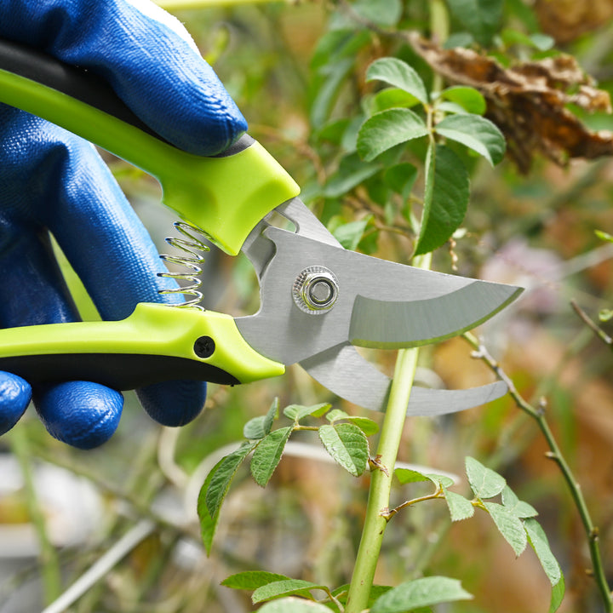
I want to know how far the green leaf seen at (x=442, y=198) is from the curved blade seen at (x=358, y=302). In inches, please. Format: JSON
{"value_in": 1.5}
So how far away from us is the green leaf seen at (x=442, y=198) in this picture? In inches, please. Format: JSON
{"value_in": 11.4}
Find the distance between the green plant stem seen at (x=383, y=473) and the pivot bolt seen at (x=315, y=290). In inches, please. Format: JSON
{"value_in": 2.1}
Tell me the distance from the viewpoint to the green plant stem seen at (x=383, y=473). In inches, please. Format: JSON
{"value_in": 10.3}
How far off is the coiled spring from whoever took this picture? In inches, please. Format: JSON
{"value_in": 11.4}
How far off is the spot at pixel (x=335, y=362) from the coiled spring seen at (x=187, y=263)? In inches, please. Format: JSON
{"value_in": 2.0}
